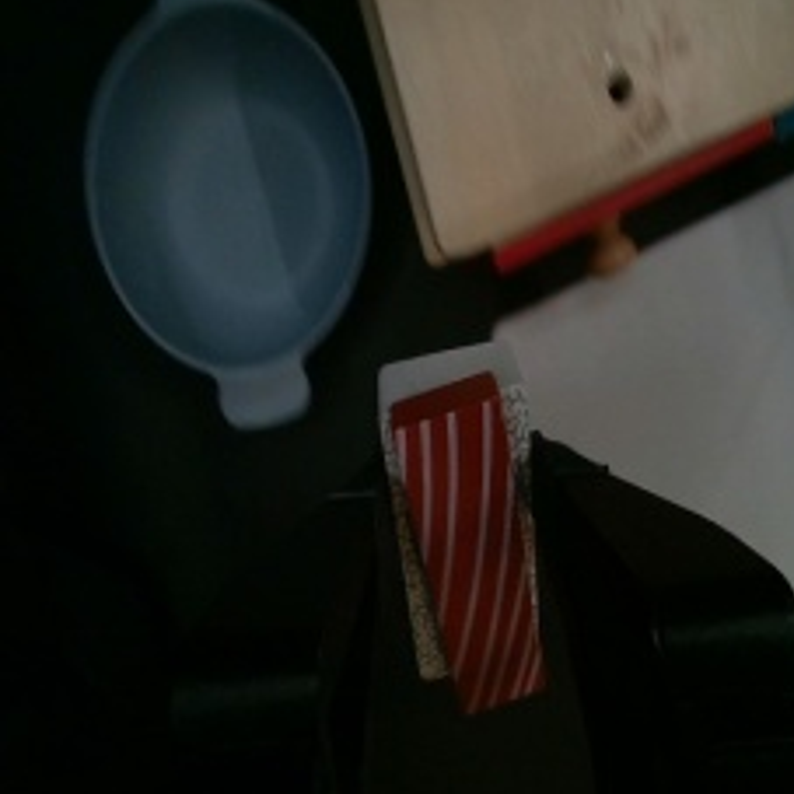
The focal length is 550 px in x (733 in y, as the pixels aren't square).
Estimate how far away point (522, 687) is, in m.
0.14
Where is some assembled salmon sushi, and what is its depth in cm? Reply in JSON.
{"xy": [459, 554], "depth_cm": 12.7}
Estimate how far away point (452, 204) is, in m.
0.19
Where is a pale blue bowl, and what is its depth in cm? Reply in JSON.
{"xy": [229, 176], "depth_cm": 26.3}
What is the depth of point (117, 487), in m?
0.29
